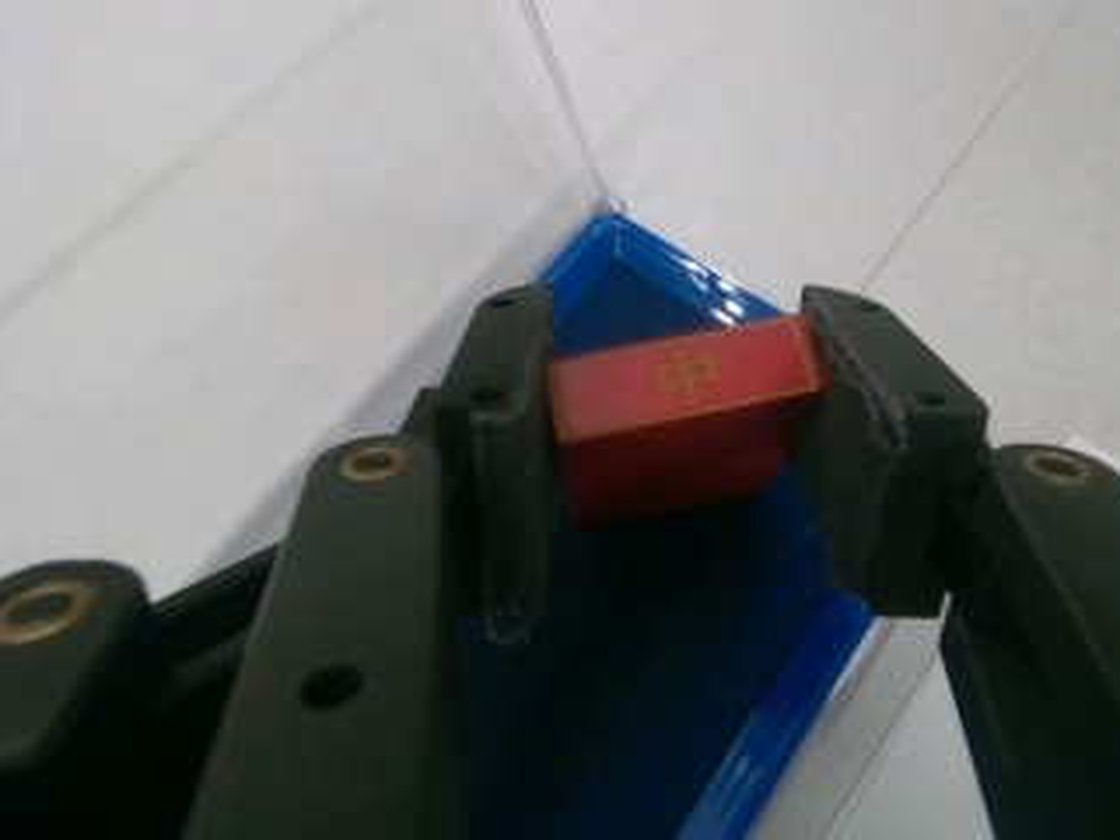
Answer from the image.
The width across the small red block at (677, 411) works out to 4 centimetres.
